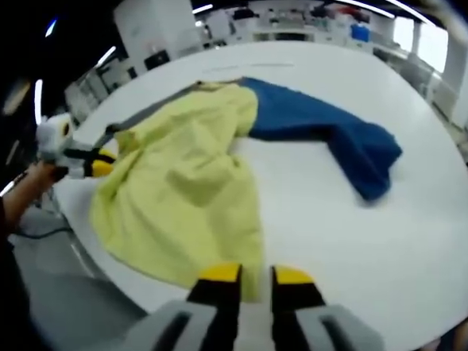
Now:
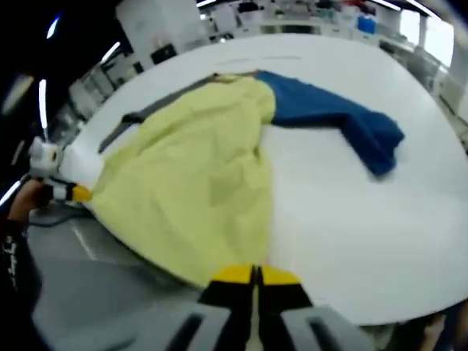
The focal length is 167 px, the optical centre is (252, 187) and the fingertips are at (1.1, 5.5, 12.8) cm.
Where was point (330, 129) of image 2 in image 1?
[316, 142]
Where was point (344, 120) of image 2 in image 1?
[332, 132]
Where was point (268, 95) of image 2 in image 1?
[250, 104]
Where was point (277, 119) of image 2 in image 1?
[256, 130]
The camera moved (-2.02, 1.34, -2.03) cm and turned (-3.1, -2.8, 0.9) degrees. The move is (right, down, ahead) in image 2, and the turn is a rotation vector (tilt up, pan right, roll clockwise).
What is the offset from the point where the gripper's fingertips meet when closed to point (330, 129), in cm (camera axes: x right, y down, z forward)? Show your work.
Match in image 1: (316, 142)
Lens distortion: too large to triangulate
Estimated depth ≈ 20.1 cm
Right of the camera ≈ 10.7 cm
Down from the camera ≈ -8.0 cm
Offset = (right, down, depth) - fingertips = (10.7, -8.0, 20.1) - (1.1, 5.5, 12.8) = (9.6, -13.5, 7.3) cm
Is that point where the fingertips would close? no
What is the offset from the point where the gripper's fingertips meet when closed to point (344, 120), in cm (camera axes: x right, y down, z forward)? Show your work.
Match in image 1: (332, 132)
Lens distortion: too large to triangulate
Estimated depth ≈ 18.7 cm
Right of the camera ≈ 12.3 cm
Down from the camera ≈ -9.1 cm
Offset = (right, down, depth) - fingertips = (12.3, -9.1, 18.7) - (1.1, 5.5, 12.8) = (11.2, -14.6, 5.9) cm
Is that point where the fingertips would close? no
